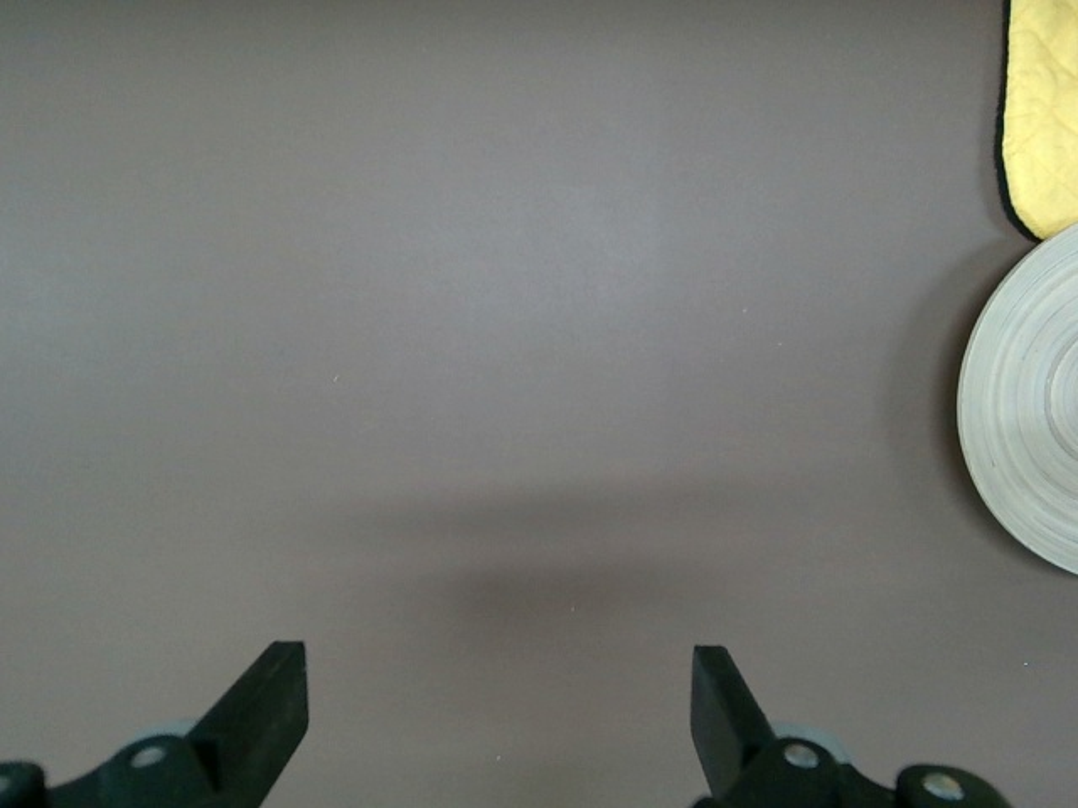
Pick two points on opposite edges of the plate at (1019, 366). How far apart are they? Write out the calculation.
True size ≈ 21.5 cm
Opposite edges: (1018, 263), (1018, 539)
Apparent size = 539 - 263 = 276 px
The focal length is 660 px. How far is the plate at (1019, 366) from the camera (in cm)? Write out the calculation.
Distance from the camera = focal length × true size / apparent size = 660 × 21.5 / 276 = 51.4 cm
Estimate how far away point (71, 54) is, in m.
0.525
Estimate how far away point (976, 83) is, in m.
0.509
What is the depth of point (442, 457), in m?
0.543
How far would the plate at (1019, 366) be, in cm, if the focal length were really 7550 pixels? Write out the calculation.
Distance from the camera = focal length × true size / apparent size = 7550 × 21.5 / 276 = 588.1 cm
